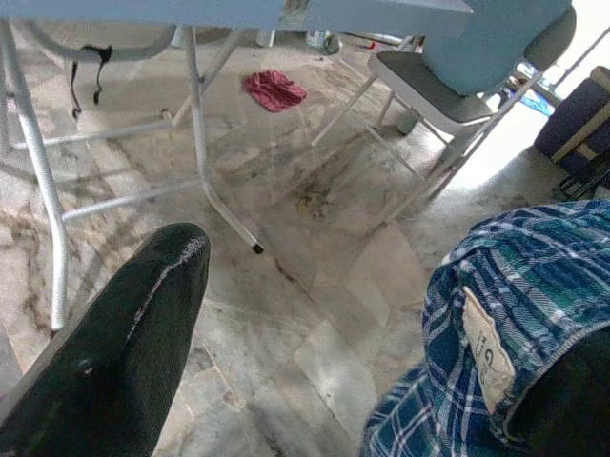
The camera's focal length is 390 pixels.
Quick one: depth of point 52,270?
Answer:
832 millimetres
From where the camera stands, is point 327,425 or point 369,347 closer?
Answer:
point 327,425
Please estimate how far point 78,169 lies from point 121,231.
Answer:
221 millimetres
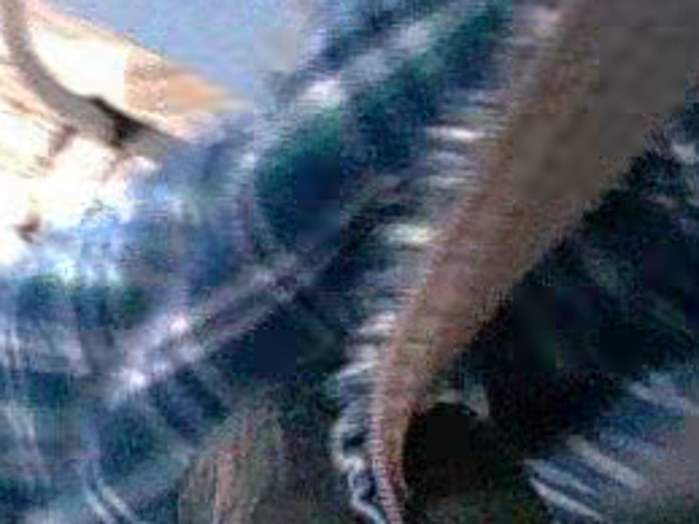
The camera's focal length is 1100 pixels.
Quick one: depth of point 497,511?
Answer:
69 millimetres
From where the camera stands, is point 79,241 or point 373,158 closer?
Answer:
point 373,158
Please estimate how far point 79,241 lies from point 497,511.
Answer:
82 millimetres
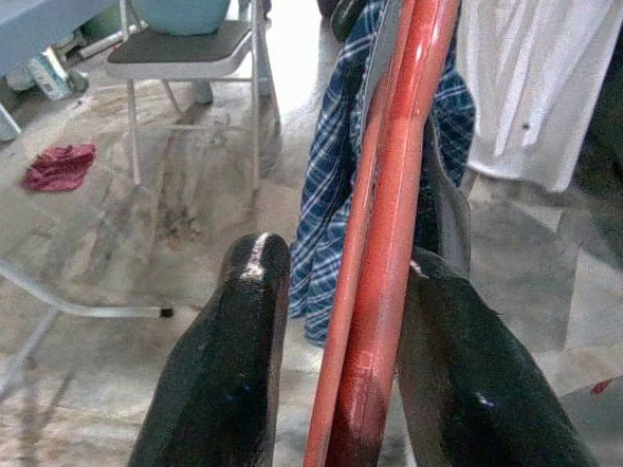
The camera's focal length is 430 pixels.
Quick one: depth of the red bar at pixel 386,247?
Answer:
80 millimetres
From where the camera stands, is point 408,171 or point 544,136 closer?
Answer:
point 408,171
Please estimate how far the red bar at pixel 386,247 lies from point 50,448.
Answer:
1007 millimetres
